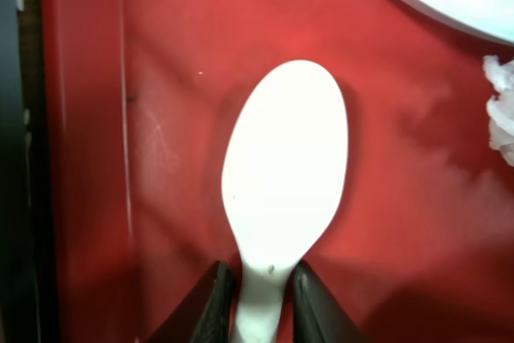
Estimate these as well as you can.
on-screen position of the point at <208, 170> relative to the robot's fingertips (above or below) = above
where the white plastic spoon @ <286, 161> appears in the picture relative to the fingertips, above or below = above
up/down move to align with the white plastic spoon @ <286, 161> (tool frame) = up by 3.3 cm
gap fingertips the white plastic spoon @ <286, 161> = 3.5 cm
